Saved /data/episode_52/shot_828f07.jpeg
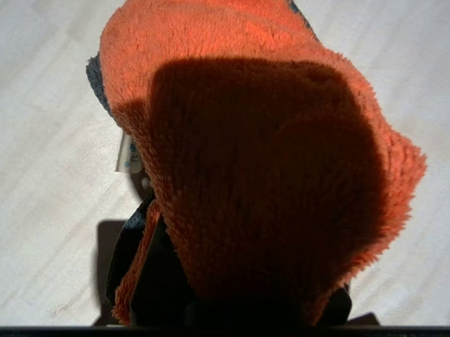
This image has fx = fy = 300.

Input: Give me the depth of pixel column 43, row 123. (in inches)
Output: 5.2 inches
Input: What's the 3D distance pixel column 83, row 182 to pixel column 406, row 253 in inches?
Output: 5.9 inches
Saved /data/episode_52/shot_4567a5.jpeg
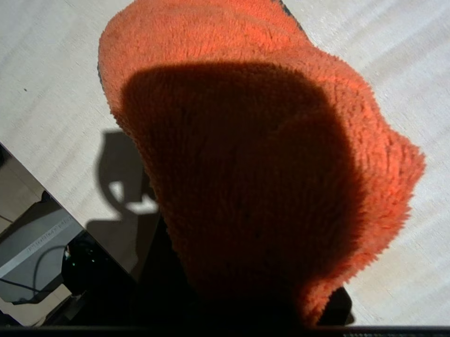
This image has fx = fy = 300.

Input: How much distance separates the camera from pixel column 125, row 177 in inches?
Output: 5.6 inches
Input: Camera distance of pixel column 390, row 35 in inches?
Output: 5.6 inches
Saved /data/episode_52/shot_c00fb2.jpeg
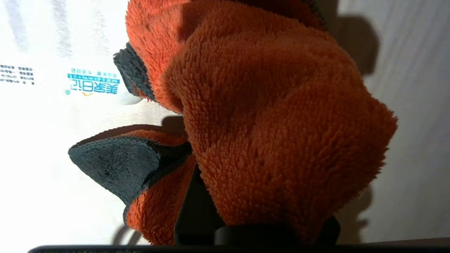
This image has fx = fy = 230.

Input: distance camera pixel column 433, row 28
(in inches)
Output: 5.7 inches
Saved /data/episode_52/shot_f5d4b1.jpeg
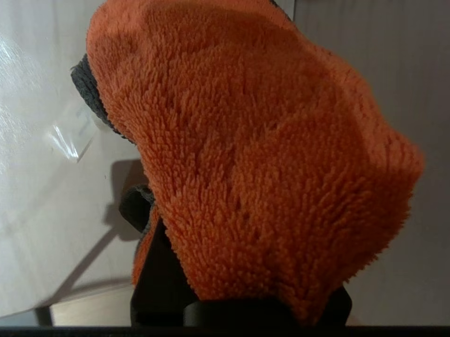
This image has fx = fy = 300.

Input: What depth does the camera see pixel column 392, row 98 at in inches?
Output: 5.7 inches
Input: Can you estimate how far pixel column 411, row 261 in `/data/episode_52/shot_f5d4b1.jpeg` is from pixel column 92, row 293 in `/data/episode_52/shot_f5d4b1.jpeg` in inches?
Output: 7.5 inches
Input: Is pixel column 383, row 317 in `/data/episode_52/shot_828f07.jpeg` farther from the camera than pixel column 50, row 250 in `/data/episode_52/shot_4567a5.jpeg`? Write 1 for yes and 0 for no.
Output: 0
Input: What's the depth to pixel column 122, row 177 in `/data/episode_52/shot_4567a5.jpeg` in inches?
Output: 5.6 inches
